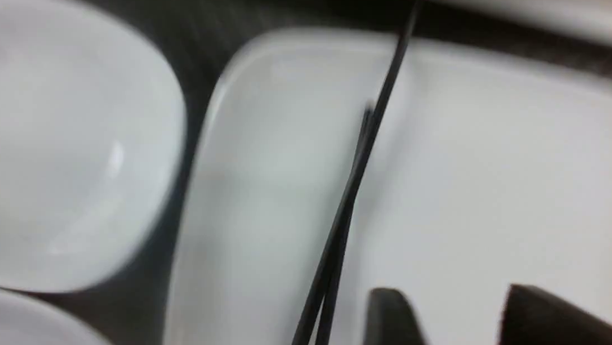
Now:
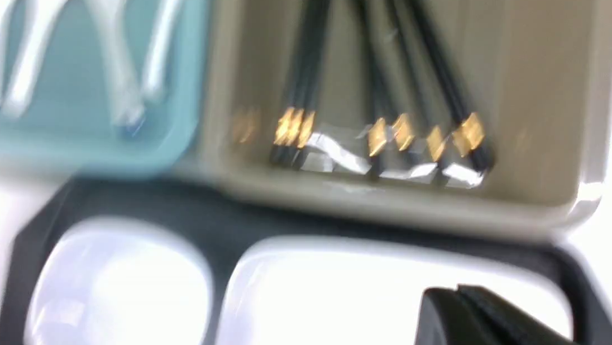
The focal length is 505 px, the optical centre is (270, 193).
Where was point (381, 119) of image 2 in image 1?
out of view
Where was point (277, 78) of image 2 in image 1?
out of view
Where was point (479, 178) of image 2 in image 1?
out of view
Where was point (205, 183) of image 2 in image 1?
out of view
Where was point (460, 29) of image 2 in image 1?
out of view
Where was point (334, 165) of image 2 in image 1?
out of view
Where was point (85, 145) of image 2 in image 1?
out of view
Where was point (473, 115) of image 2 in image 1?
out of view
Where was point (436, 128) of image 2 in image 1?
out of view
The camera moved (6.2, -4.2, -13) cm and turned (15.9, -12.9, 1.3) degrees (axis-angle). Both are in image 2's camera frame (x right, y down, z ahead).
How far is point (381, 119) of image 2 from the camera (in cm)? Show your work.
Match in image 1: out of view, so can't triangulate
Depth by eye: about 38.2 cm
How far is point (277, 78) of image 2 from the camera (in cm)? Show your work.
Match in image 1: out of view, so can't triangulate
Depth by eye: about 38.7 cm
